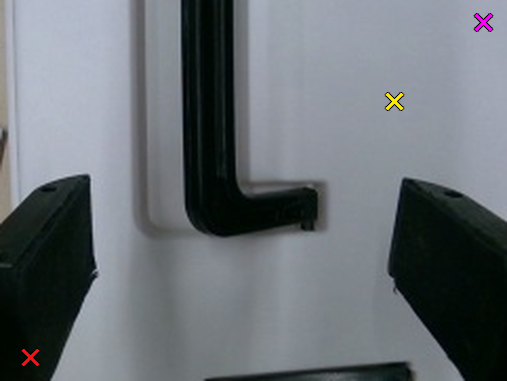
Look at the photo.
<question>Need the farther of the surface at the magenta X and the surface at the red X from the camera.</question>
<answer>surface at the magenta X</answer>
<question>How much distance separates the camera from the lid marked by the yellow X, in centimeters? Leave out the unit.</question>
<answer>14.9</answer>
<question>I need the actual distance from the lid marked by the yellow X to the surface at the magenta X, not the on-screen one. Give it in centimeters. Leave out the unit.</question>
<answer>4.0</answer>
